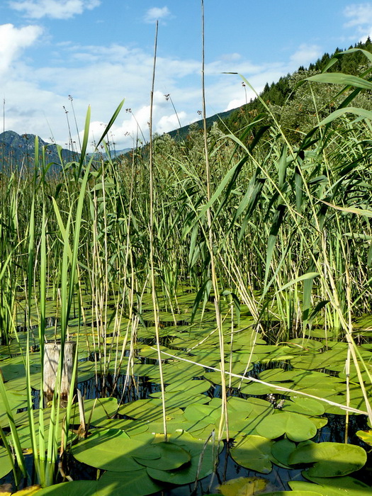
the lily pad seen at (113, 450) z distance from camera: 1.95m.
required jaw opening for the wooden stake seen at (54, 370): 0.11m.
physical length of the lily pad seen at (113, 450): 0.27m.
